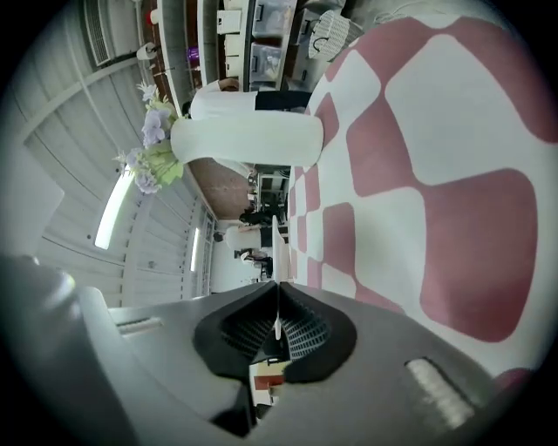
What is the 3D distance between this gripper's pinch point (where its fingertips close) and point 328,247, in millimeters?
107

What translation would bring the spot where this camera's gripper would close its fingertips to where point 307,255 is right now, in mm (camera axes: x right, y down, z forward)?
(64, 23, 156)

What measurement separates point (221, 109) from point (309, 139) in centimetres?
125.5

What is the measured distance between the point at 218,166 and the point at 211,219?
2.794 meters

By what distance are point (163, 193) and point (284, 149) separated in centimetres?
334.6

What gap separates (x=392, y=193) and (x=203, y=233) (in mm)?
5055

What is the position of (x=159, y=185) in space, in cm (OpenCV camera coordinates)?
(-19.0, -5.2, 16.2)

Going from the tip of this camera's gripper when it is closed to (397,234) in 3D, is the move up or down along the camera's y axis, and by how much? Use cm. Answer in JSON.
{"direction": "up", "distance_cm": 4.1}

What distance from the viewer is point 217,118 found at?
0.157m

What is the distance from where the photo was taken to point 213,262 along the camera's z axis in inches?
172.76

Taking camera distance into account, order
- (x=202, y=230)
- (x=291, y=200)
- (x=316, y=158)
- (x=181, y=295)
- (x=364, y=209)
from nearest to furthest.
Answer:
(x=364, y=209)
(x=316, y=158)
(x=291, y=200)
(x=181, y=295)
(x=202, y=230)

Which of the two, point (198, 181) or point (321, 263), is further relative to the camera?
point (198, 181)

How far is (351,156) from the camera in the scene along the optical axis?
0.410ft

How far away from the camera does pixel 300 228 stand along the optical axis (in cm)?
30.8

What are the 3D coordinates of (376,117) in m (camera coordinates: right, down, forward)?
(0.085, -0.090, 0.083)

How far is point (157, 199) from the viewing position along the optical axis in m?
2.101

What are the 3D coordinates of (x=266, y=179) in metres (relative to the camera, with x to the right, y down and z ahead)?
(-0.340, -1.031, 3.316)

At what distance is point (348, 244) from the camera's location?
0.450 ft

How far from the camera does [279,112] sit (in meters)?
0.165

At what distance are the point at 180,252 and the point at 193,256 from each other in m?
0.395

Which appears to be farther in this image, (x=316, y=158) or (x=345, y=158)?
(x=316, y=158)

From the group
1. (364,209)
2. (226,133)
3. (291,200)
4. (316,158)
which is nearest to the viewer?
(364,209)

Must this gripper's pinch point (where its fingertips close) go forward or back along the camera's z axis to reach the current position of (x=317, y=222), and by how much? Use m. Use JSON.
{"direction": "forward", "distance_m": 0.107}

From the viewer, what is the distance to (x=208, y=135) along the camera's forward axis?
0.161 m

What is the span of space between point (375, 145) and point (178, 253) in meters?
3.966

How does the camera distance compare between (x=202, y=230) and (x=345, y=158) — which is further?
(x=202, y=230)

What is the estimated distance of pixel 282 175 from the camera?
222.2cm
